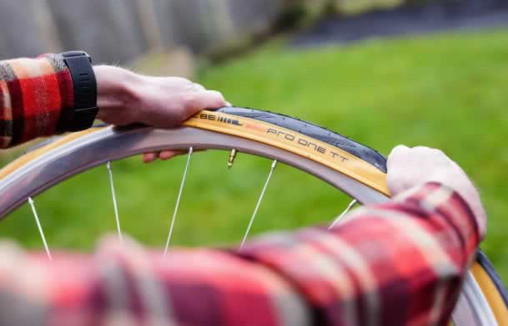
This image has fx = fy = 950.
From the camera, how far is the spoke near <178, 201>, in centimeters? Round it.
86 cm

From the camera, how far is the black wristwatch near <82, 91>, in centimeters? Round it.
82 cm

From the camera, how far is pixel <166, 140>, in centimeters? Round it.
86 cm

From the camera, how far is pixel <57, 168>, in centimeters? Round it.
86 cm

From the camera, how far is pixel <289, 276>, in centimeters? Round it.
56 cm

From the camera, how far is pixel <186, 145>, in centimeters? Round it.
86 cm

